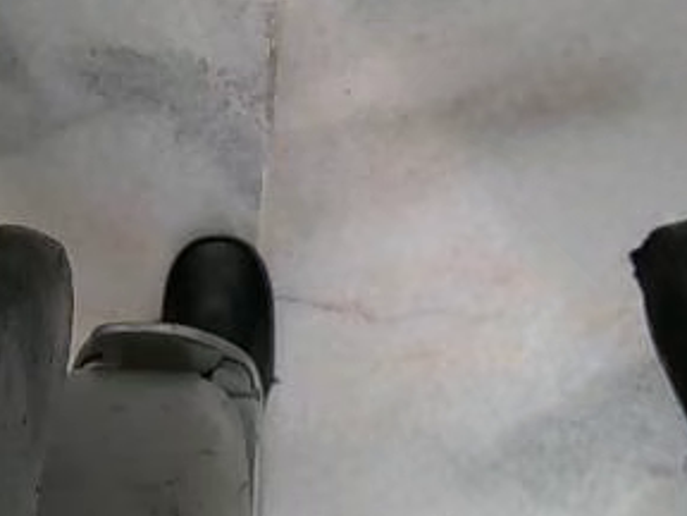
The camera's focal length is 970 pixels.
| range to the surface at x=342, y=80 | 59 centimetres. |
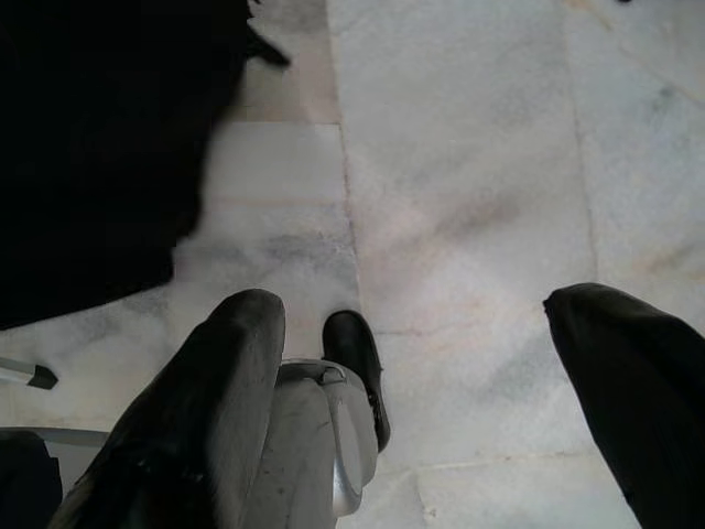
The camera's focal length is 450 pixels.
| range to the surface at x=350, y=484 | 26 centimetres. |
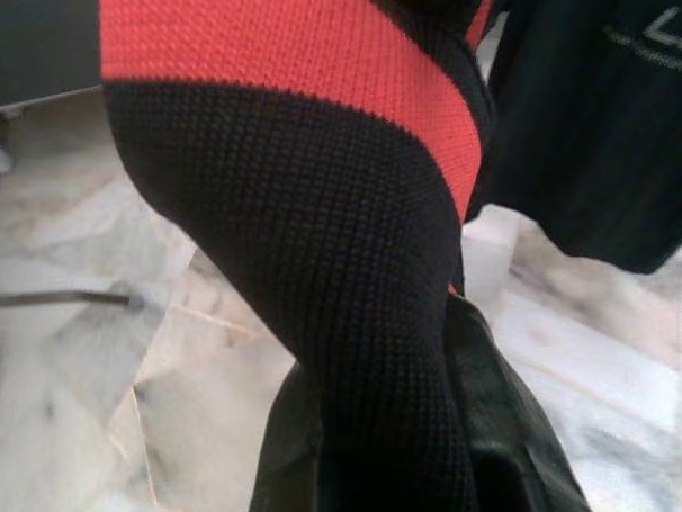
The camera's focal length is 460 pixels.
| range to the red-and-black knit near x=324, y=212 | 6 centimetres. |
